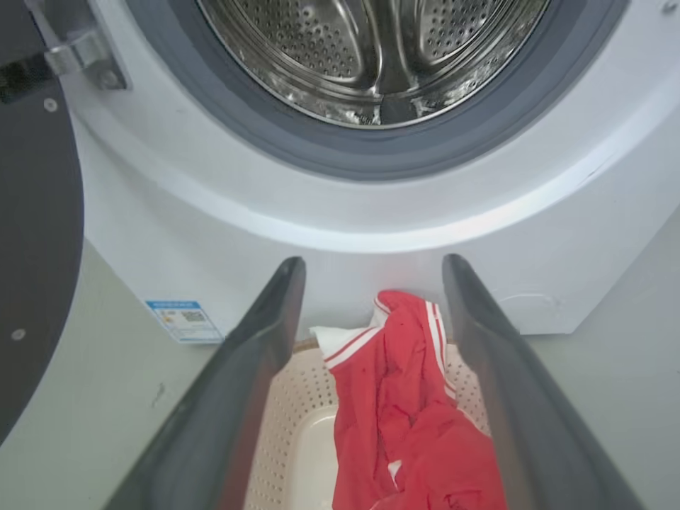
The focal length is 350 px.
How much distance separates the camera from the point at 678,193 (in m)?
0.295

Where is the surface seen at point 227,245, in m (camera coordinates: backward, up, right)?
(-0.389, 0.010, -0.119)

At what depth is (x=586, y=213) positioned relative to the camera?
1.052 feet

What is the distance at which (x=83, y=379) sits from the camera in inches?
22.95

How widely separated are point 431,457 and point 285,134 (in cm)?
33.4

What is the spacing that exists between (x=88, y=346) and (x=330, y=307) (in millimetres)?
436

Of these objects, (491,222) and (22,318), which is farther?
(491,222)

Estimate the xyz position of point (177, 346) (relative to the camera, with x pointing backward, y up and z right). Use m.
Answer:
(-0.600, -0.148, -0.262)

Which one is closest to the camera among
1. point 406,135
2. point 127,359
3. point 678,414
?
point 406,135

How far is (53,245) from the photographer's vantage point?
0.863ft

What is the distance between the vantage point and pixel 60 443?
1.723 feet

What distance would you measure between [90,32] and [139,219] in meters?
0.168

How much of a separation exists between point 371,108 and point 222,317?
1.451 feet

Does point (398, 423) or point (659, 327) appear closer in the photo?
point (398, 423)

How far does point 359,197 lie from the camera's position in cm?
35.4

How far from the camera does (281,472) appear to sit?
1.441ft

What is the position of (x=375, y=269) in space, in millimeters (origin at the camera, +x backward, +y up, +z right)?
(-405, -17, 41)

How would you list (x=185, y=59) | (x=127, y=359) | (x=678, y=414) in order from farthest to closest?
(x=127, y=359) > (x=678, y=414) > (x=185, y=59)

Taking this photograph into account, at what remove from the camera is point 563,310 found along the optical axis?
17.95 inches

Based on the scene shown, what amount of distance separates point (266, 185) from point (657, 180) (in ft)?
1.225

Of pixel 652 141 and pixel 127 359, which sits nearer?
pixel 652 141

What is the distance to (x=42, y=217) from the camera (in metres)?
0.251

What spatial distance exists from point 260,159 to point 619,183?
1.101 feet
